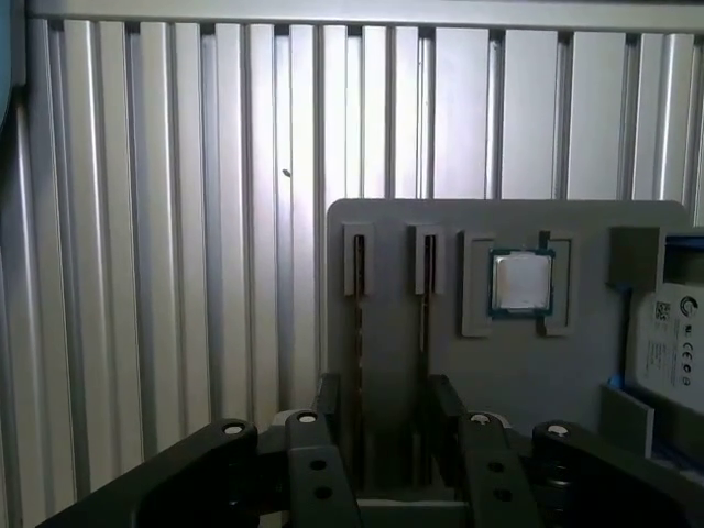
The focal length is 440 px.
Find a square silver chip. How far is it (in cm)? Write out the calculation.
Location: (521, 288)
Edges: (520, 312), (522, 250)
Size in pixels = sqrt((522 - 520)^2 + (312 - 250)^2) = 62 px
Physical size: about 3.3 cm
Depth = focal length * physical size / size in pixels = 440 * 3.3 / 62 = 23.4 cm
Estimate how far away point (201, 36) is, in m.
0.23
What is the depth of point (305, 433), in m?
0.11
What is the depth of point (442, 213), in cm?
23.8
